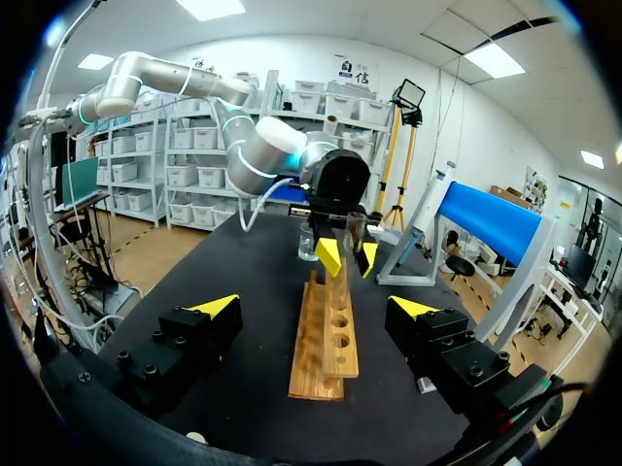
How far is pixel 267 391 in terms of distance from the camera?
0.191 meters

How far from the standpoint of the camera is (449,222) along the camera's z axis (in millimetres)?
2401

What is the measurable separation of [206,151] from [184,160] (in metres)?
0.836

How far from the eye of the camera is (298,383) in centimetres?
19.9

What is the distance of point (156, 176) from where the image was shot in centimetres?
221.7

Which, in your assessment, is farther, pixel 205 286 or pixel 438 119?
pixel 438 119

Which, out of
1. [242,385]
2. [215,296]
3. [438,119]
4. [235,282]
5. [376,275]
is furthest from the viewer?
[438,119]

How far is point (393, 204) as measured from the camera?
7.965 feet

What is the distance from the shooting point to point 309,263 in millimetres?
509

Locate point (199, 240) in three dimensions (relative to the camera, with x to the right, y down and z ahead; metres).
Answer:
(-1.256, 0.139, 1.980)

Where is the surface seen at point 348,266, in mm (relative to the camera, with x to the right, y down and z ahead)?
(37, 44, 227)

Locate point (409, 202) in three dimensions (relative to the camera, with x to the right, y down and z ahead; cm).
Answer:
(121.7, -32.4, 244.1)

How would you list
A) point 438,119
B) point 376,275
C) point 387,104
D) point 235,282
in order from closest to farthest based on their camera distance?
1. point 235,282
2. point 376,275
3. point 387,104
4. point 438,119

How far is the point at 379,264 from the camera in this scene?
542 millimetres

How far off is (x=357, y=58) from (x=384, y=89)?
1.728 feet

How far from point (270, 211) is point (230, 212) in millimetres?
443

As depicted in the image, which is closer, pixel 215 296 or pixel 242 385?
pixel 242 385

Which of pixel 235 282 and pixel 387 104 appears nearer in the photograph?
pixel 235 282

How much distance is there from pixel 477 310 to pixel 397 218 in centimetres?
131.4

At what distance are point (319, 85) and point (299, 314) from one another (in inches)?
79.35

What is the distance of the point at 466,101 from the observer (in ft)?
6.256

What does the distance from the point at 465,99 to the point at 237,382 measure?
11.380 feet

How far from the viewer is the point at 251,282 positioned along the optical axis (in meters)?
0.401
